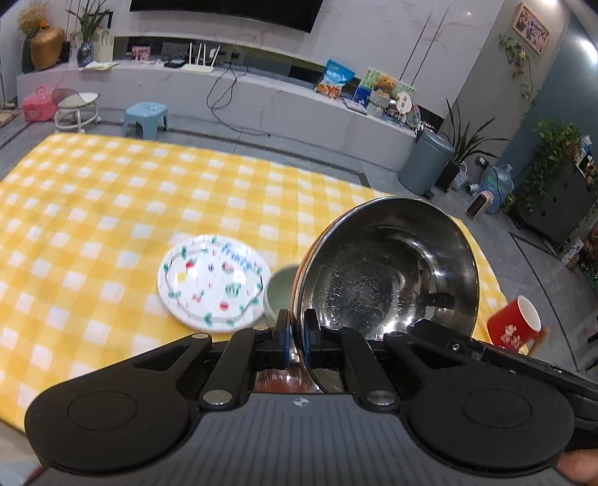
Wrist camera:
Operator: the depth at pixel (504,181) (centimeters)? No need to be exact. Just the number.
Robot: 188
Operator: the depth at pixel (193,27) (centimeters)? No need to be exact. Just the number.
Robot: 127
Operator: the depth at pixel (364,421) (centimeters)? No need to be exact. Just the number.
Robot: 5
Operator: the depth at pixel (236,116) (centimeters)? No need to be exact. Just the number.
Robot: 155
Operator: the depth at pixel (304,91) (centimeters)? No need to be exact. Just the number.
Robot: 155
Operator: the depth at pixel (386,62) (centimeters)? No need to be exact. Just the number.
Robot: 152
